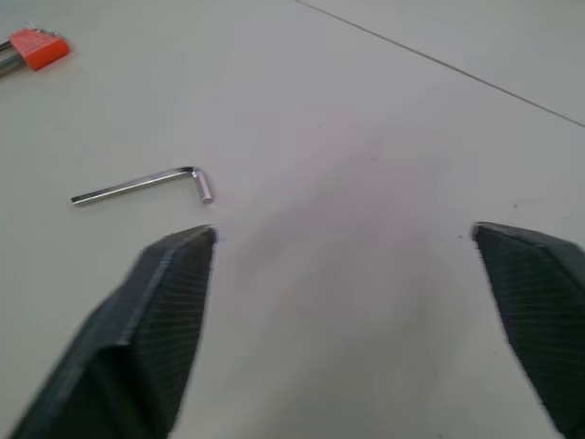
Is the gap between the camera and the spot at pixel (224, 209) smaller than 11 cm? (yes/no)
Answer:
no
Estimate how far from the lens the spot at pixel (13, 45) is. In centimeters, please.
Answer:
27.1 cm
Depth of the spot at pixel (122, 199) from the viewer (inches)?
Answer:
7.7 in
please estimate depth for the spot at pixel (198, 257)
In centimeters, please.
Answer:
8.8 cm
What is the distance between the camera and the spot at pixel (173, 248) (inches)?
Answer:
3.0 in
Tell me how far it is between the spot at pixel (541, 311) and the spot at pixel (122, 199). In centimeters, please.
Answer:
18.5 cm
